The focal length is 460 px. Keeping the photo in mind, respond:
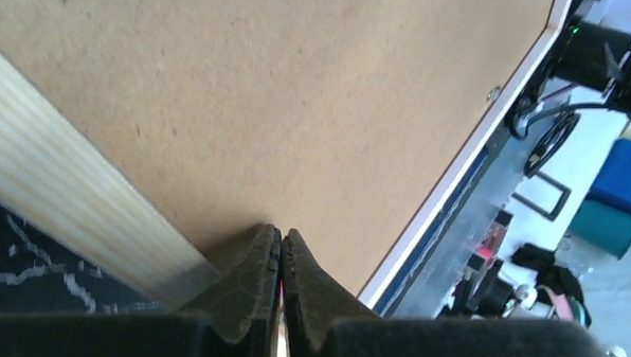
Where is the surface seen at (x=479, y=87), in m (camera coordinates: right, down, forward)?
(0.102, -0.057, 0.294)

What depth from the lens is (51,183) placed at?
74mm

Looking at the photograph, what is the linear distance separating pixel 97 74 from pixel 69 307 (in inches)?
2.52

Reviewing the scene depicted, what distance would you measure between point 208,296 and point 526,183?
248.1 cm

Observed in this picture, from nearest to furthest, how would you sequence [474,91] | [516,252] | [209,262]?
[209,262]
[474,91]
[516,252]

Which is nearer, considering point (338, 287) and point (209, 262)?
point (338, 287)

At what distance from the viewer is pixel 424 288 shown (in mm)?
578

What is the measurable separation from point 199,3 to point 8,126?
0.043m

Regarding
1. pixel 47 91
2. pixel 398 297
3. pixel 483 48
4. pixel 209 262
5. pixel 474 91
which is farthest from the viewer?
pixel 398 297

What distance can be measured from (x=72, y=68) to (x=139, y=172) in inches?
1.09

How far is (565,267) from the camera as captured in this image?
2.458 metres

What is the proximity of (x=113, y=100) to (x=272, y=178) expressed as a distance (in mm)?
65

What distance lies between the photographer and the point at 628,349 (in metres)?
2.340

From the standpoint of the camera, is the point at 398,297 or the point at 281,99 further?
the point at 398,297

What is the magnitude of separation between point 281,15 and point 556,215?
249.0 centimetres

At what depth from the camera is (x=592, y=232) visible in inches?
97.70

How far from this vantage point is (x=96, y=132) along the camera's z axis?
83mm

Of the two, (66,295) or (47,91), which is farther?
(66,295)

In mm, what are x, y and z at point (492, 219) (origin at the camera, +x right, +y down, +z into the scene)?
(334, 78, 886)

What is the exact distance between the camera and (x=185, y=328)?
0.033 metres

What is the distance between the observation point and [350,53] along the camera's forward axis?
0.146 meters

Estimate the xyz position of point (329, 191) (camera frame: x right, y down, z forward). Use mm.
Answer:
(5, 5, 181)

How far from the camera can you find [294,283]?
0.095 metres
